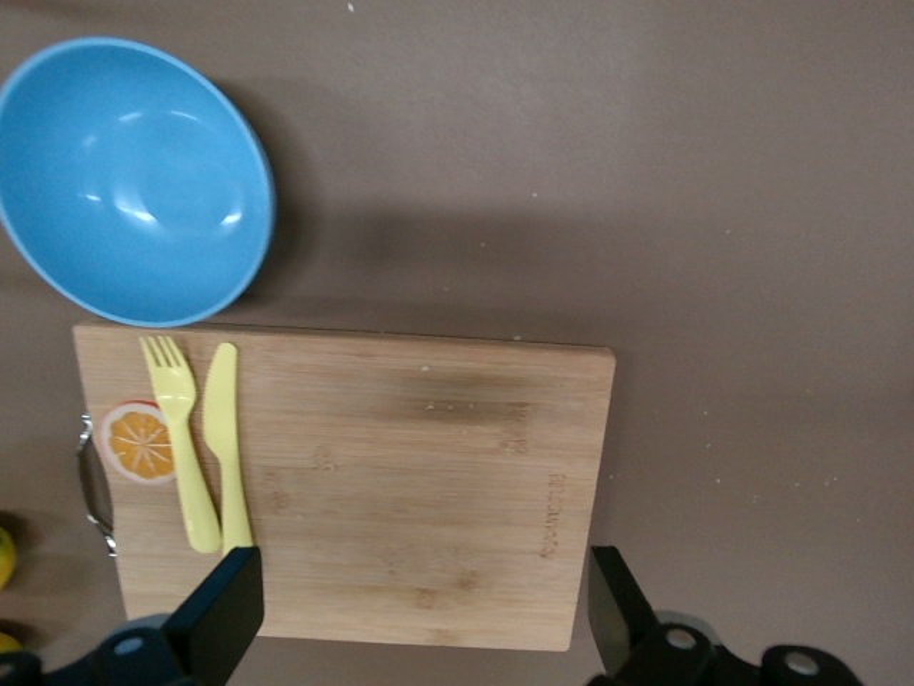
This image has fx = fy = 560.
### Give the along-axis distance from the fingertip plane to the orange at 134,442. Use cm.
18.7

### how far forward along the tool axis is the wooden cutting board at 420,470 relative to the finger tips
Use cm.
19.4

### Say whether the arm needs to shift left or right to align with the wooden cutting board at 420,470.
left

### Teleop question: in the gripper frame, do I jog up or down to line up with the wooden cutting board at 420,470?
down

